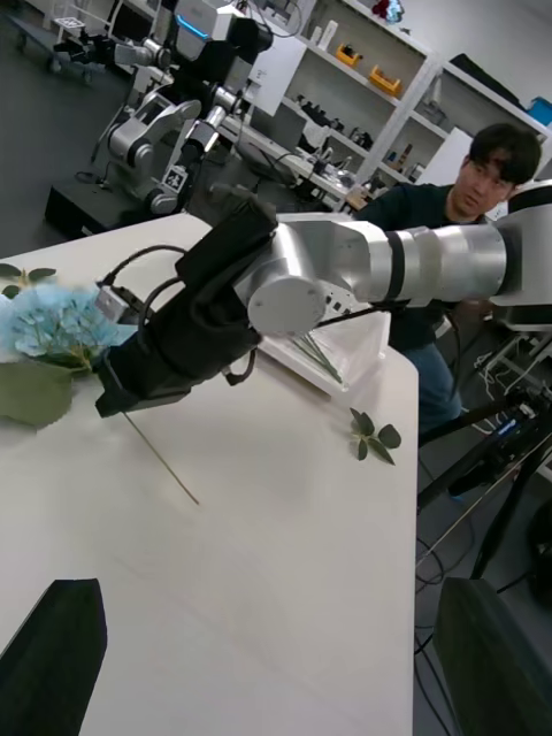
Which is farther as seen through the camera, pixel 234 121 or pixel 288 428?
pixel 234 121

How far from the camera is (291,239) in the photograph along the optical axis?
391 millimetres

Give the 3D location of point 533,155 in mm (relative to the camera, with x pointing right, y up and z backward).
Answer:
(663, 544, -1140)

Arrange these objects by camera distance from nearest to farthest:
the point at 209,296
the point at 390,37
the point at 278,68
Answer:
the point at 209,296 → the point at 278,68 → the point at 390,37

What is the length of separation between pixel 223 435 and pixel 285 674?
0.289 m

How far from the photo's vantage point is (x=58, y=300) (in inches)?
19.93

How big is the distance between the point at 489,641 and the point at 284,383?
27.06 inches

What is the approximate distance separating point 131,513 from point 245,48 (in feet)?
6.999

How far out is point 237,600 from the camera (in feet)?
1.457

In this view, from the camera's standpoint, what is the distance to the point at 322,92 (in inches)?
208.82

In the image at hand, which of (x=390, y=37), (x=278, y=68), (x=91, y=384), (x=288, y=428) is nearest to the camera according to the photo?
(x=91, y=384)

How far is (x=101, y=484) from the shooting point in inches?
18.37

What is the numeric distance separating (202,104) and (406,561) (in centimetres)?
214.0

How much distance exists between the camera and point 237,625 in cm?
42.6

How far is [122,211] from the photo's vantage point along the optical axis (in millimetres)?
2370

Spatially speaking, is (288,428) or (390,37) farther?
(390,37)

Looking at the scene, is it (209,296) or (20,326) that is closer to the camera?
(209,296)

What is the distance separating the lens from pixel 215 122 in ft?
6.757

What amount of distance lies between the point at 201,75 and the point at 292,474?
2055 millimetres

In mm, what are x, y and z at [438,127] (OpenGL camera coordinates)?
(1853, 2712, -5013)

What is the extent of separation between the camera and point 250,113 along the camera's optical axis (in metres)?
3.116

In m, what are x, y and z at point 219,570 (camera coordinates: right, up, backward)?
(-0.055, -0.207, -0.459)

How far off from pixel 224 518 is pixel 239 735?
0.200m
